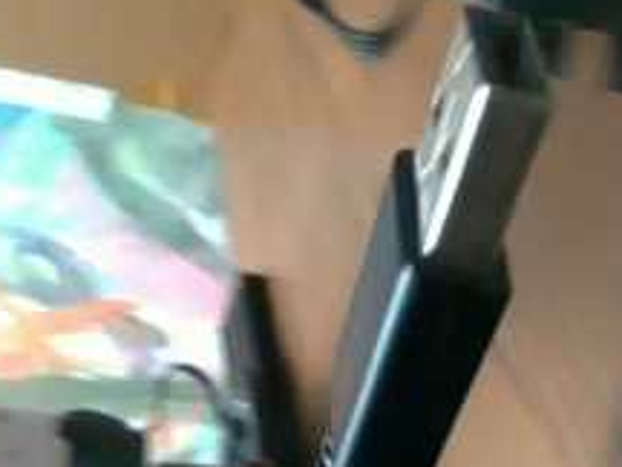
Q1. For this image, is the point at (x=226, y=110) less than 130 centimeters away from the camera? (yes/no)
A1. yes

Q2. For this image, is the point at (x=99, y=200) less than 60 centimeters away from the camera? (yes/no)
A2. no

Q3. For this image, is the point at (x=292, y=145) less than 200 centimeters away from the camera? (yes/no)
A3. yes

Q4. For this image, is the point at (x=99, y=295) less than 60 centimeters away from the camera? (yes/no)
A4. no

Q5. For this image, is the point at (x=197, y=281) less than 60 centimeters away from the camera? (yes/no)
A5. no

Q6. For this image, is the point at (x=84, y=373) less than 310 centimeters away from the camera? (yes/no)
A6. yes

